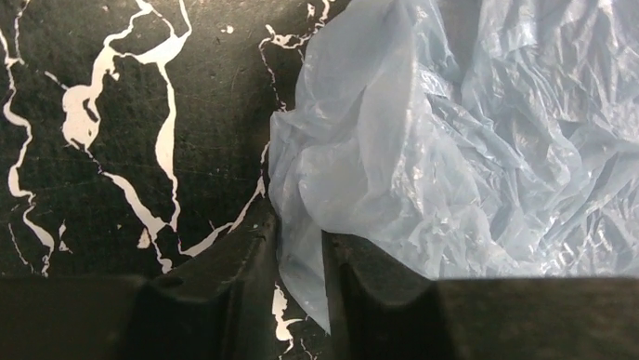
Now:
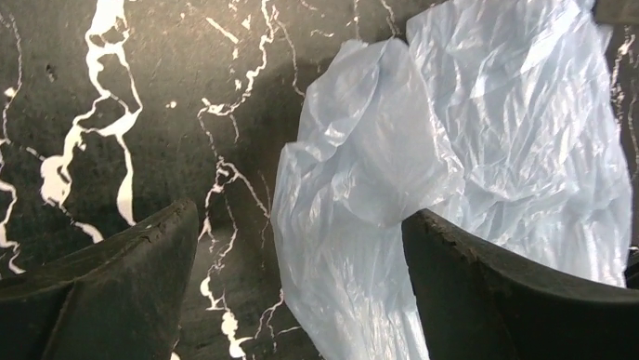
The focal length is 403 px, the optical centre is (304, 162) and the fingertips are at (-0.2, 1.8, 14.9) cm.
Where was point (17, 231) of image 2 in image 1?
[32, 177]
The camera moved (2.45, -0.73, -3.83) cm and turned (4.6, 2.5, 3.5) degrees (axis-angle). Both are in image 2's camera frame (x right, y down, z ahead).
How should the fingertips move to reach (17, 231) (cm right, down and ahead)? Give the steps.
Same point in image 1: (32, 177)
Lens distortion: small, but the point shifts too little to triangulate reliably
Depth by eye: about 16.3 cm
Right of the camera: about -11.8 cm
Down from the camera: about 2.8 cm
Offset = (right, down, depth) - fingertips = (-11.8, 2.8, 16.3) - (-0.2, 1.8, 14.9) = (-11.6, 1.0, 1.4) cm
Would the fingertips close on that exact spot? no
